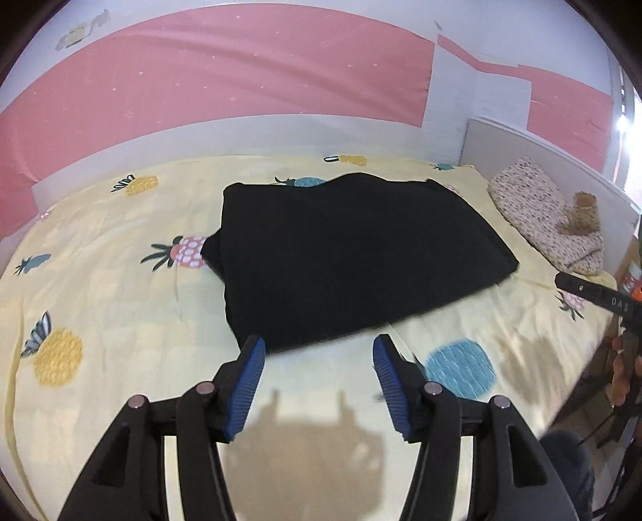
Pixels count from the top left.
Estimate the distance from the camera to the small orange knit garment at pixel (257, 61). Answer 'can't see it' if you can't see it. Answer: can't see it
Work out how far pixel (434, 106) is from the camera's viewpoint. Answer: 83.7 cm
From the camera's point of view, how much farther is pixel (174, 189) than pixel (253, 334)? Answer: 33.0 cm
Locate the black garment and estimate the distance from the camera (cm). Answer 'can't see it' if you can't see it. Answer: (353, 257), 29.3 cm
